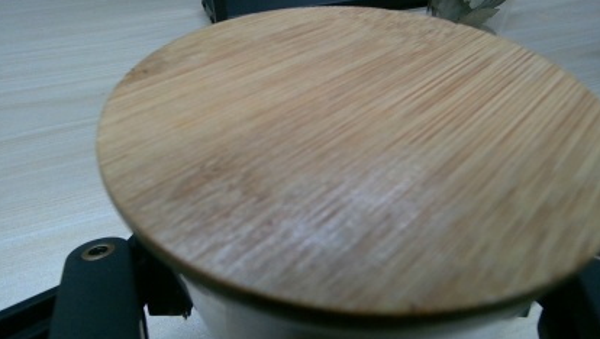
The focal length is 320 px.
Q: What's the spatial distance between the spot at pixel column 328, row 193 and the round bamboo lid at column 354, row 152, in cm? Roughly is fine. Don't use digits.
A: one centimetre
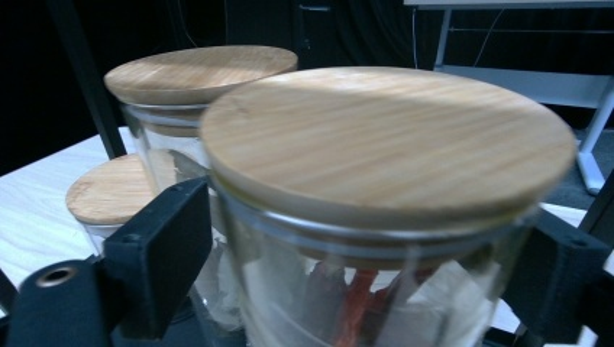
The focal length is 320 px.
Q: What's the spatial distance between the tall jar at column 199, row 71 and the spot at pixel column 546, row 71, in cm? Roughly is fine. Don't use digits.
A: one hundred ninety-eight centimetres
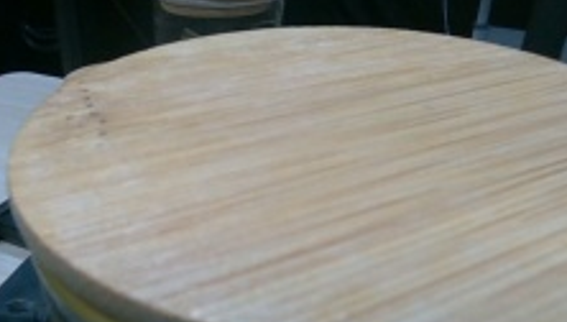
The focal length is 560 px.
Q: What's the spatial distance between the round wooden lid at column 371, row 192 and the spot at pixel column 512, row 37, in cm? Roughly is fine. Don't use digits.
A: two hundred one centimetres
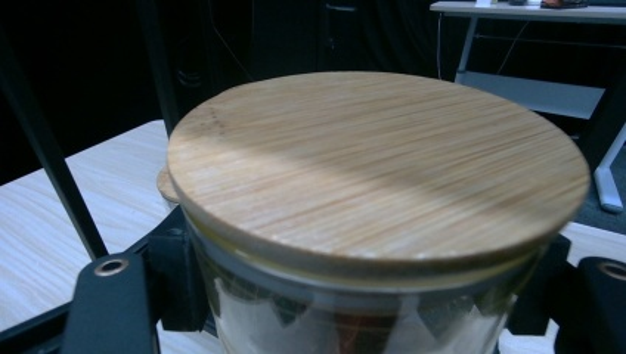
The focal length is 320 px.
Q: What's the spatial distance between the round wooden lid at column 377, row 164 and the spot at pixel column 86, row 171, in cm? Roughly is fine. Don't use digits.
A: forty-nine centimetres
